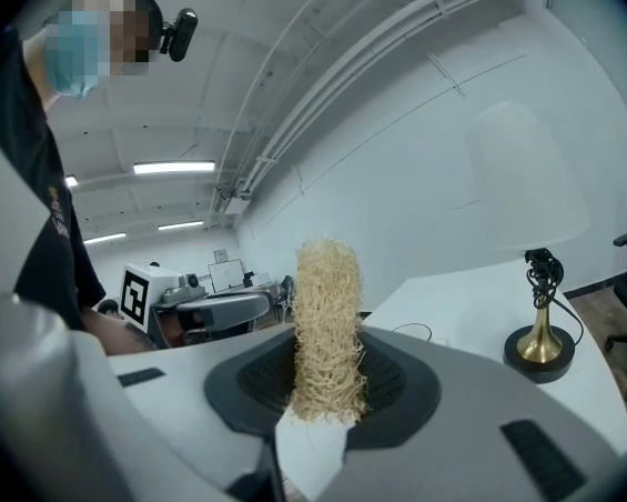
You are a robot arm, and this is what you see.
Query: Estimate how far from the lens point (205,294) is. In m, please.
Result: Looks like 0.217m.
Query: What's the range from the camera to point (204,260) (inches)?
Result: I'd say 195.6in.
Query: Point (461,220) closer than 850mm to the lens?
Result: no
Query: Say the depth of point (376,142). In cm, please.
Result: Looks like 153.5cm.
